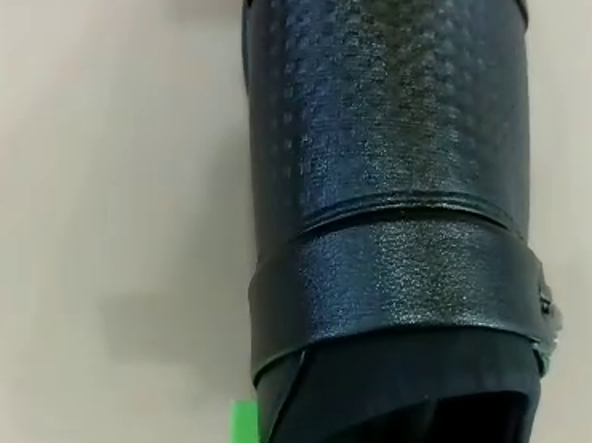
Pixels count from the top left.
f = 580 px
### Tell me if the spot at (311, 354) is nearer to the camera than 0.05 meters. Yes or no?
no

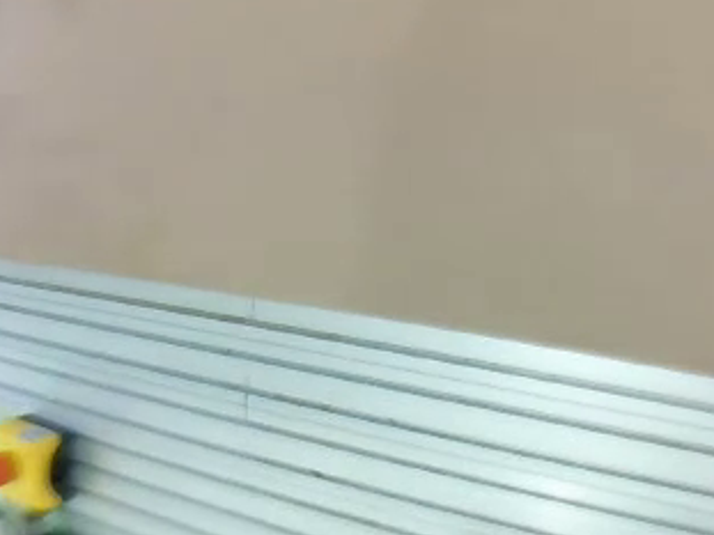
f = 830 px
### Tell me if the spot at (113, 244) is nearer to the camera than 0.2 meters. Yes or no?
no

